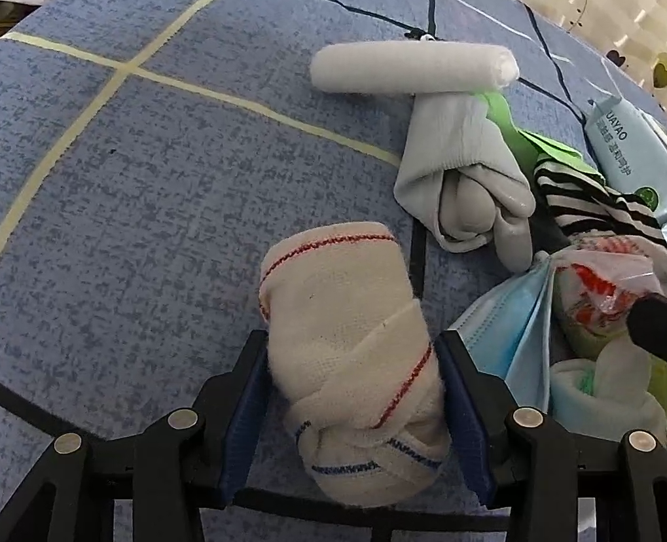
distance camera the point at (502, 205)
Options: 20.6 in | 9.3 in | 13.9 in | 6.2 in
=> 6.2 in
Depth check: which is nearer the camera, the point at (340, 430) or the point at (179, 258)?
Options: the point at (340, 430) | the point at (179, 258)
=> the point at (340, 430)
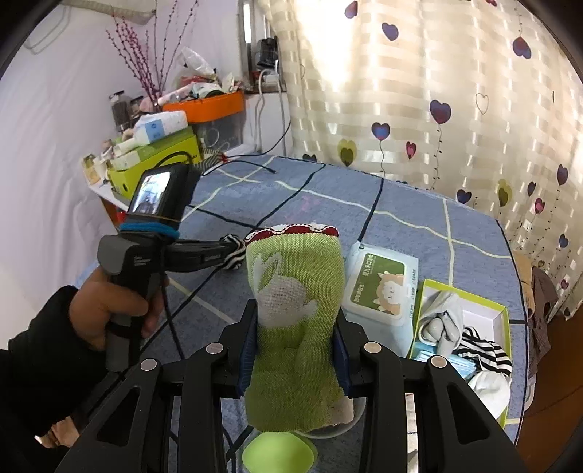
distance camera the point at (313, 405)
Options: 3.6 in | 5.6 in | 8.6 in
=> 3.6 in
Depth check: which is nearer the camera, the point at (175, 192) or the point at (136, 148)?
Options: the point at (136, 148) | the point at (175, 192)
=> the point at (175, 192)
